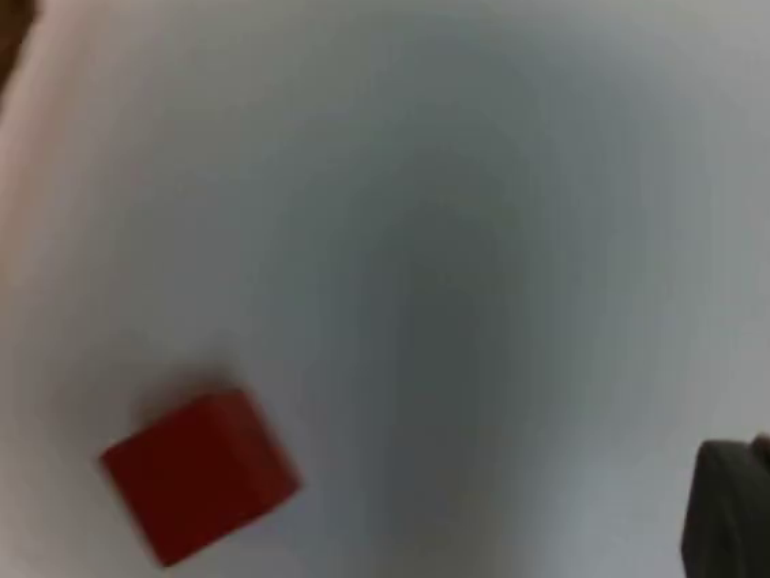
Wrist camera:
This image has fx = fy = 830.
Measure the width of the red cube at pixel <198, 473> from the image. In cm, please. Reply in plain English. 6.4 cm wide.
